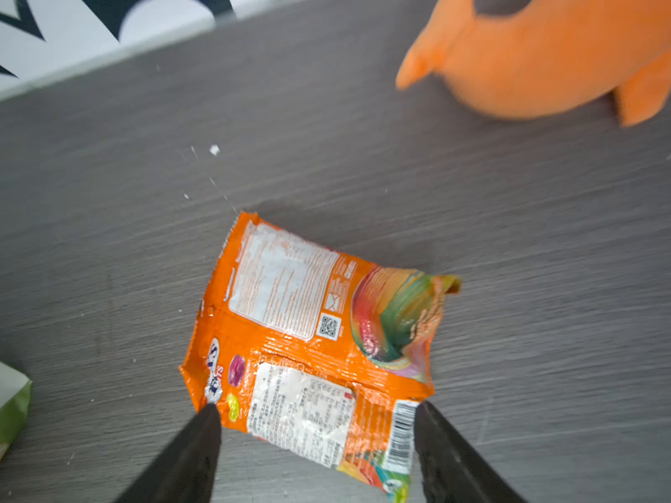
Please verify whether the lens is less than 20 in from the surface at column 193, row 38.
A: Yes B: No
A
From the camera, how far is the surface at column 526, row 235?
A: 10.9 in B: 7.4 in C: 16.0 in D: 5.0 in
B
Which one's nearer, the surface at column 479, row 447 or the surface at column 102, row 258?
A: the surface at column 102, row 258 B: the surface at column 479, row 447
B
